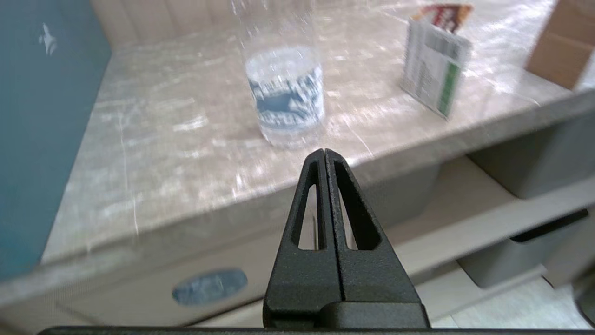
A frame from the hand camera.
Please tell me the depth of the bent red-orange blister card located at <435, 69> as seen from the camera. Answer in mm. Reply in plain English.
Seen from the camera, the bent red-orange blister card located at <435, 69> lies at a depth of 303mm.
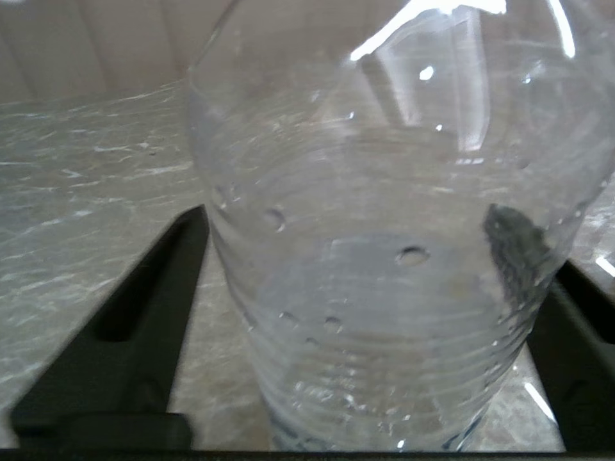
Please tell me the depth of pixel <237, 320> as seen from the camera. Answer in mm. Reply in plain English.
Seen from the camera, pixel <237, 320> lies at a depth of 212mm.
